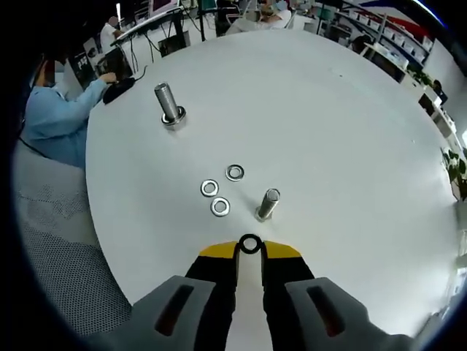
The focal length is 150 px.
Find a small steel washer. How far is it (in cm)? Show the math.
Position in the image: (216, 200)
Edge pixels: (220, 197), (220, 216)
Apparent span = 216 - 197 = 19 px
Real span ≈ 1.9 cm
Distance = focal length * real span / apparent span = 150 * 1.9 / 19 = 15.0 cm
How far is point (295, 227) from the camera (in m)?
0.135
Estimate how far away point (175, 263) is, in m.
0.118
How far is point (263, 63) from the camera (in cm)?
27.9
